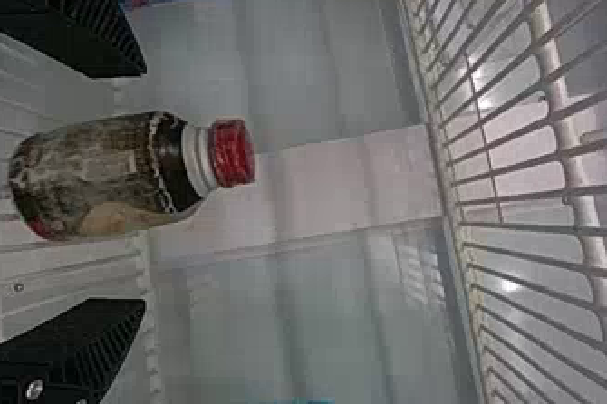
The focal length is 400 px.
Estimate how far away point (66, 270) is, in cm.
25.9
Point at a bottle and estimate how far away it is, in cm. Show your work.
Location: (116, 174)
Edge pixels: (13, 196), (250, 148)
Size in pixels = sqrt((250 - 13)**2 + (196 - 148)**2) = 242 px
Actual size ~ 12.8 cm
Distance = focal length * actual size / size in pixels = 400 * 12.8 / 242 = 21.2 cm
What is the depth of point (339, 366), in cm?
35.6
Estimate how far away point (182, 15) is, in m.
0.40
